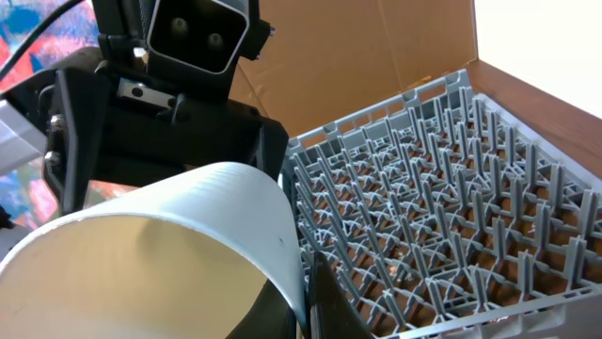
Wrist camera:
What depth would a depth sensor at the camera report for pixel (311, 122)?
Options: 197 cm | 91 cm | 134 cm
91 cm

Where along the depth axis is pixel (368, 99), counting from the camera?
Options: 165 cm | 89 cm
89 cm

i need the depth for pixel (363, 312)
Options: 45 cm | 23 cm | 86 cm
45 cm

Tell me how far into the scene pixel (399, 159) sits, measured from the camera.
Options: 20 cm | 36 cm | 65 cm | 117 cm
65 cm

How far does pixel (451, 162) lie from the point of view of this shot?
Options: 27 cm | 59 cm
59 cm

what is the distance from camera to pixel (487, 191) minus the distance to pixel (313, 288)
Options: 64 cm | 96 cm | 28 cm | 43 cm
43 cm

